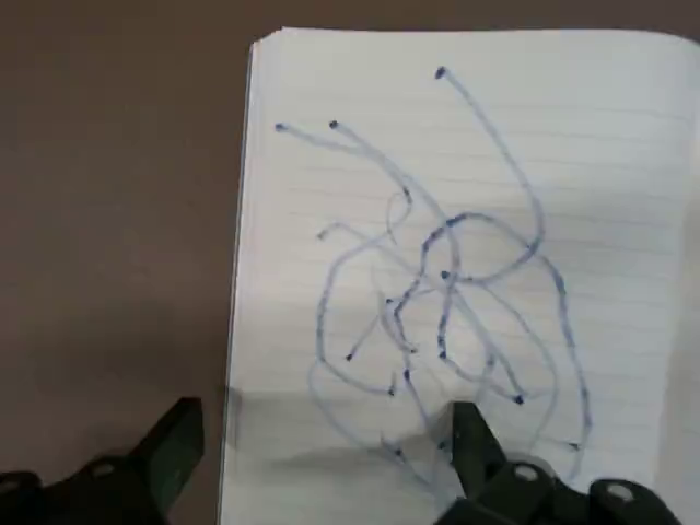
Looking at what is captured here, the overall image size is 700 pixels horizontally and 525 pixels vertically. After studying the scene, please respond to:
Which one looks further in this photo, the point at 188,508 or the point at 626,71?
the point at 188,508

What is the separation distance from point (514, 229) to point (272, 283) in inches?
3.26

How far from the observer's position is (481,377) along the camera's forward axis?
0.140m

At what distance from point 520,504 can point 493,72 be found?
4.75 inches

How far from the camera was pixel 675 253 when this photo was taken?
0.130 meters

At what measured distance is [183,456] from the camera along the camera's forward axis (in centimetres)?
12.5

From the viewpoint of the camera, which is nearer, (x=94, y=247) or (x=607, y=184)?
(x=607, y=184)

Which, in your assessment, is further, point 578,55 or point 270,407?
point 270,407

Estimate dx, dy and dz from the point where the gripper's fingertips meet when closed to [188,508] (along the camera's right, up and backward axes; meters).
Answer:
(-0.054, -0.041, -0.005)

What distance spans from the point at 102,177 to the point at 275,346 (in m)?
0.092

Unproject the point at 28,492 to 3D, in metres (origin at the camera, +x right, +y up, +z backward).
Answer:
(-0.070, -0.049, -0.092)

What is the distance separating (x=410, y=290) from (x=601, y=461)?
0.082 metres

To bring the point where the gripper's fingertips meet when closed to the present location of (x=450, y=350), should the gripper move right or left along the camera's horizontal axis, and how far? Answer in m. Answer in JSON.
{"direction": "right", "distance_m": 0.041}

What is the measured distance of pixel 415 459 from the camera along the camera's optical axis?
145 mm

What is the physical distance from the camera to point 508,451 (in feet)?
0.458

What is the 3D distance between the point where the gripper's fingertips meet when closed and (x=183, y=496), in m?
0.067

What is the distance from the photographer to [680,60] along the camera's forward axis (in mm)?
127

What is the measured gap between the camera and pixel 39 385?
0.167m

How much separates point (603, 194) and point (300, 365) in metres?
0.114

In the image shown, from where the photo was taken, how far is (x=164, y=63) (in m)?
0.154

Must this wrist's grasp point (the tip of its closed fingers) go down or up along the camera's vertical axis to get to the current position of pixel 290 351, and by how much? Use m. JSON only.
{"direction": "up", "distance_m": 0.021}

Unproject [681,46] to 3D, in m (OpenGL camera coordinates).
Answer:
(0.099, 0.067, -0.127)

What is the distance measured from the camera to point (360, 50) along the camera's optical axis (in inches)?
5.53

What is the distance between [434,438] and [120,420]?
0.392ft

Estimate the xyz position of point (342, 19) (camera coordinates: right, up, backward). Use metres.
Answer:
(-0.003, 0.084, -0.142)
